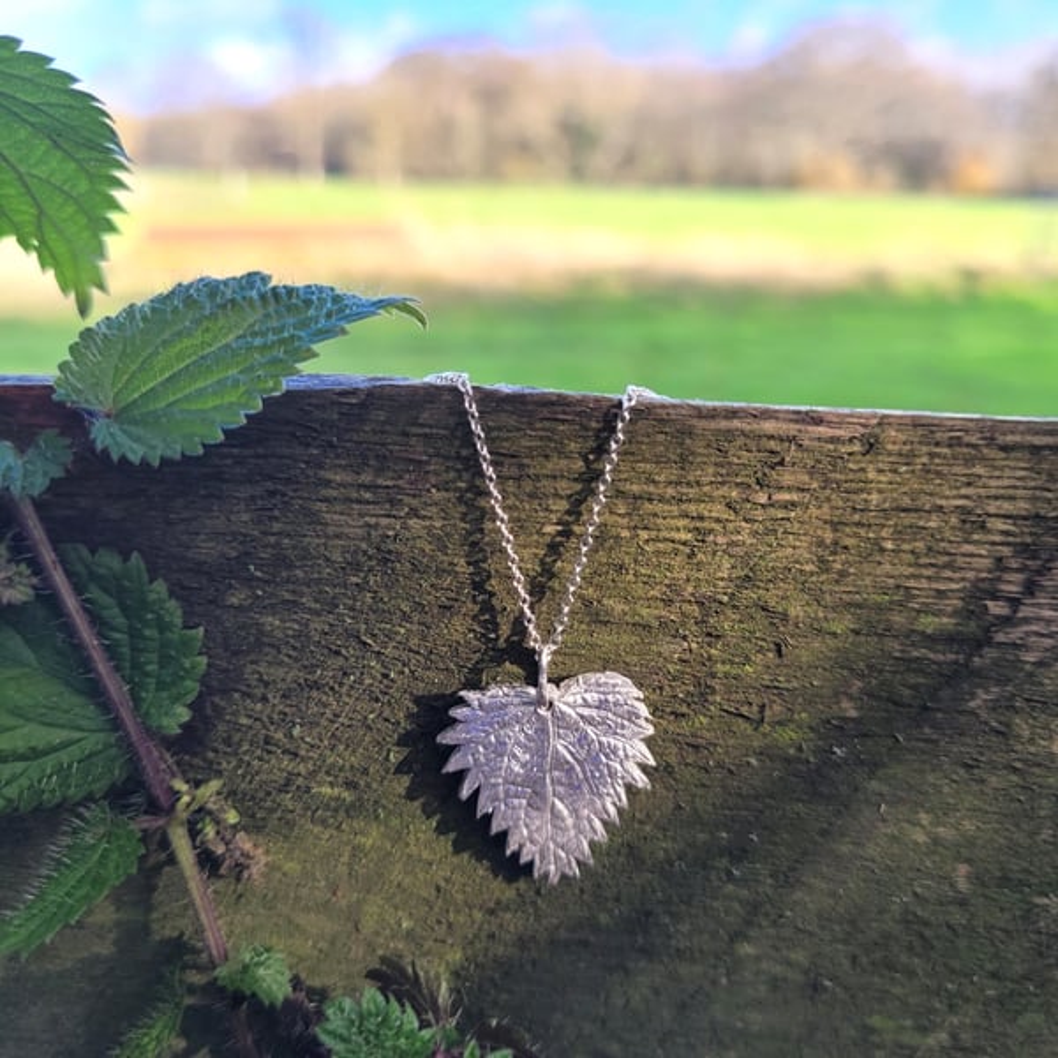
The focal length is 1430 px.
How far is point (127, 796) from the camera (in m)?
0.17
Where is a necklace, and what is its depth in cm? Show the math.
Location: (551, 723)
Endpoints: (462, 374), (554, 879)
Size in the image = sqrt((554 - 462)^2 + (879 - 374)^2) = 513 px
True size ≈ 6.0 cm
Depth = focal length * true size / size in the image = 1430 * 6.0 / 513 = 16.7 cm
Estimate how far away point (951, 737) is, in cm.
16.7
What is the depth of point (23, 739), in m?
0.17
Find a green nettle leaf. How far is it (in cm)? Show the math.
Location: (200, 360)
Endpoints: (66, 402), (411, 300)
Size in the image = sqrt((411 - 66)^2 + (402 - 300)^2) = 360 px
True size ≈ 4.1 cm
Depth = focal length * true size / size in the image = 1430 * 4.1 / 360 = 16.3 cm
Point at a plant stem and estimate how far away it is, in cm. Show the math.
Location: (134, 737)
Endpoints: (23, 499), (256, 1055)
Size in the image = sqrt((256 - 23)^2 + (1055 - 499)^2) = 603 px
True size ≈ 7.2 cm
Depth = focal length * true size / size in the image = 1430 * 7.2 / 603 = 17.1 cm
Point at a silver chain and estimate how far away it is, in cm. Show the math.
Location: (505, 521)
Endpoints: (466, 376), (543, 693)
Size in the image = sqrt((543 - 466)^2 + (693 - 376)^2) = 326 px
True size ≈ 3.8 cm
Depth = focal length * true size / size in the image = 1430 * 3.8 / 326 = 16.7 cm
